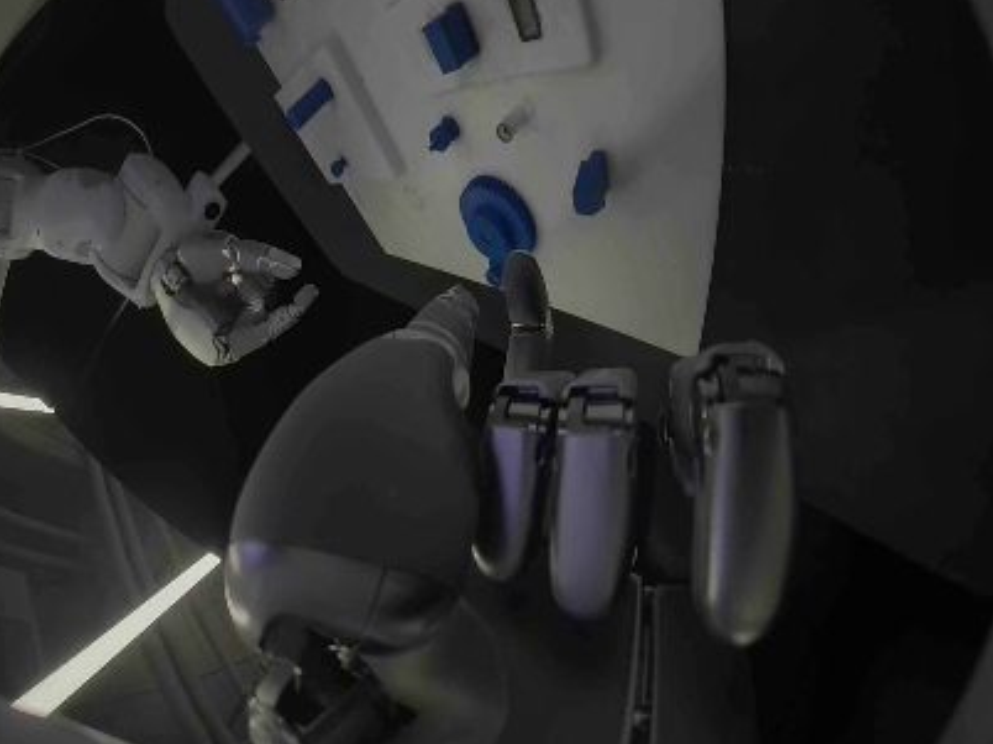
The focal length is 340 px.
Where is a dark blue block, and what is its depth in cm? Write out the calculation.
Pixel: (453, 43)
Opposite edges: (442, 14), (463, 64)
Size in the image = √((463 − 442)² + (64 − 14)²) = 54 px
True size ≈ 2.2 cm
Distance from the camera = focal length × true size ÷ size in the image = 340 × 2.2 ÷ 54 = 13.9 cm
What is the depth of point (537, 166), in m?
0.19
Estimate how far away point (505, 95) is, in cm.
16.6
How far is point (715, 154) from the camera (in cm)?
11.3
